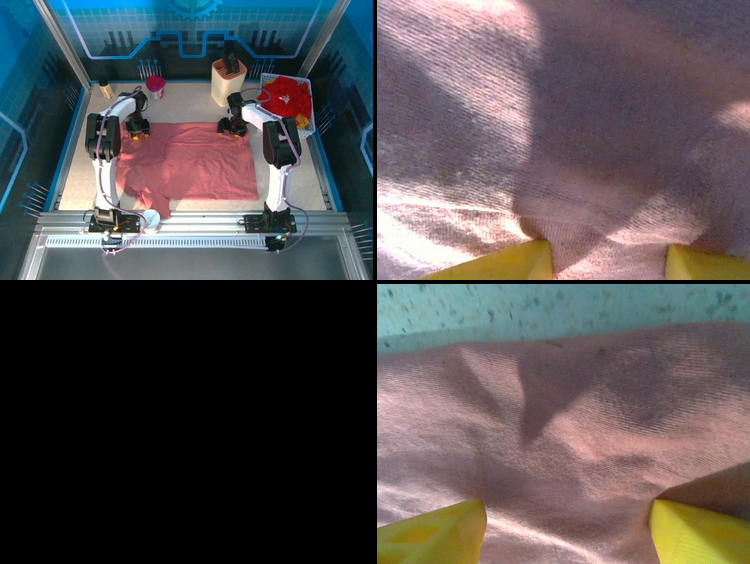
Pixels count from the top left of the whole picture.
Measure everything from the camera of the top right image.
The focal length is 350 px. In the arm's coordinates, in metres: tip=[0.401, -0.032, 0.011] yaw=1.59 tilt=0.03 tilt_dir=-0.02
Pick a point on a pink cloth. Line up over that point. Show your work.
Pink cloth: pixel (615, 212)
Where the gripper would land: (609, 259)
Offset right in the image ~ 0.001 m
Offset up in the image ~ 0.018 m
Image right, in the arm's axes = (cos(yaw), sin(yaw)) = (cos(1.59), sin(1.59)) = (-0.019, 1.000)
Image up, in the arm's axes = (-sin(yaw), cos(yaw)) = (-1.000, -0.019)
Move = offset right * image right + offset up * image up = 0.001 * (-0.019, 1.000) + 0.018 * (-1.000, -0.019) = (-0.018, 0.001) m
Goal = tip + move = (0.401, -0.032) + (-0.018, 0.001) = (0.383, -0.031) m
Distance to move = sqrt((-0.018)**2 + 0.001**2) = 0.018 m
Lined up before the move (within 0.02 m)? 0.018 < 0.02, so yes
